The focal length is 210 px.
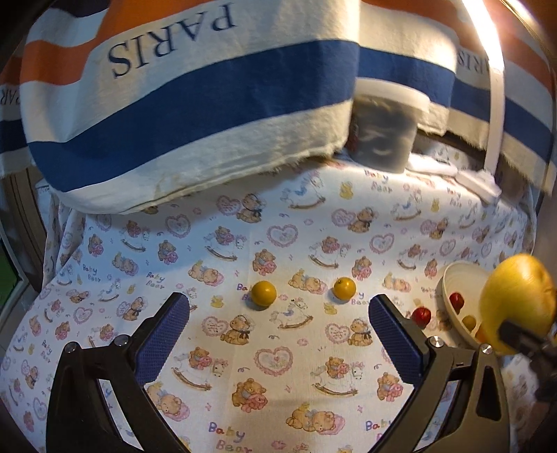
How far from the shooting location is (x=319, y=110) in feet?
0.517

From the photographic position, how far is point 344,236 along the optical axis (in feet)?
0.836

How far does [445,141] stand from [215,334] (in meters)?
0.479

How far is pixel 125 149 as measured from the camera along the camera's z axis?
0.154 meters

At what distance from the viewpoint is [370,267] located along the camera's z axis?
10.78 inches

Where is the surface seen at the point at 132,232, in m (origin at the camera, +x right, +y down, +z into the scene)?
(-0.199, 0.000, 0.246)

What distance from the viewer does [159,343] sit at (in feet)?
0.239

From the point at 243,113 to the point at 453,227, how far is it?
0.317 metres

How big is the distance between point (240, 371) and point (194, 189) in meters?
0.171

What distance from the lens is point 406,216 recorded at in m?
0.233

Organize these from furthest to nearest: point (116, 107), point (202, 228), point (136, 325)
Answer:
point (202, 228)
point (136, 325)
point (116, 107)

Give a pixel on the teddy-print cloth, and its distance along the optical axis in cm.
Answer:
[194,244], 26.0 cm

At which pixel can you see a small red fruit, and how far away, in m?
(421, 314), 0.198 m

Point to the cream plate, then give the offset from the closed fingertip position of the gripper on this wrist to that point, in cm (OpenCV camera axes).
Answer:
(452, 279), offset (28.4, 4.1, 12.3)

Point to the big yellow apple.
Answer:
(515, 303)

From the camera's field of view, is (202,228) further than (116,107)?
Yes

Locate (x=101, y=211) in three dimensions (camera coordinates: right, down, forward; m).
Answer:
(-0.183, -0.022, 0.166)

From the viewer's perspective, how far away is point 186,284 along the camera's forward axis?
0.823 feet

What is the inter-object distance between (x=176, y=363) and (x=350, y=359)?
0.171 m

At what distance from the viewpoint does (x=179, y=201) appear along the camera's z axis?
0.234 meters

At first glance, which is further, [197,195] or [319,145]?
[197,195]
